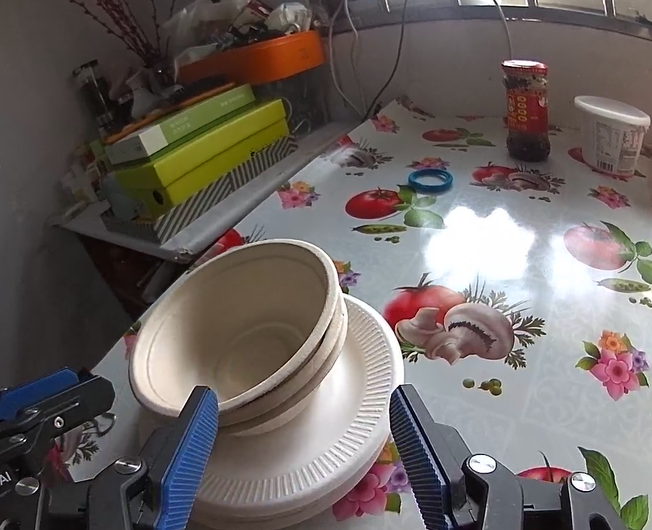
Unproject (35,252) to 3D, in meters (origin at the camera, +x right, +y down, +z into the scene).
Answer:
(-0.830, -0.059, 0.801)

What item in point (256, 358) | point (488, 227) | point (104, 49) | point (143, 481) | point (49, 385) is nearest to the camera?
point (143, 481)

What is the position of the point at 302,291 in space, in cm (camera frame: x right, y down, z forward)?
(-1.4, 1.6, 22.1)

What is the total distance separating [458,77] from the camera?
1.905ft

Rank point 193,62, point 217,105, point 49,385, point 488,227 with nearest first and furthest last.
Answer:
1. point 49,385
2. point 488,227
3. point 217,105
4. point 193,62

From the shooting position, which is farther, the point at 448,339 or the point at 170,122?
the point at 170,122

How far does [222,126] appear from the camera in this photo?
0.522 meters

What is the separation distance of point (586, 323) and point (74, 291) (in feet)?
3.924

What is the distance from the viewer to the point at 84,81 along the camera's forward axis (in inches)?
31.01

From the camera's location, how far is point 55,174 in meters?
0.811

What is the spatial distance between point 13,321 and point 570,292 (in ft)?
3.991

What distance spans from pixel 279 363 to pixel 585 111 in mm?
480

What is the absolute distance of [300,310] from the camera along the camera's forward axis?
225mm

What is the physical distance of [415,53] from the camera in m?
0.591

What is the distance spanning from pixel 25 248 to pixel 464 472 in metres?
1.131

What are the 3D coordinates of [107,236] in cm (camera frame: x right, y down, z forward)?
(-41.7, -6.2, 60.6)

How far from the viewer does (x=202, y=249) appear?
0.468m

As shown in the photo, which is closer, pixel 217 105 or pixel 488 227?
pixel 488 227

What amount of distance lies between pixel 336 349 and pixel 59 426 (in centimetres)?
13.7

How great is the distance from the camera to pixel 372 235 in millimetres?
362

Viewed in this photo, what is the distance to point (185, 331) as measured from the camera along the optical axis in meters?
0.227

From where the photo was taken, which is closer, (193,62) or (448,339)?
(448,339)

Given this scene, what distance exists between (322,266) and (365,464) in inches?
4.21
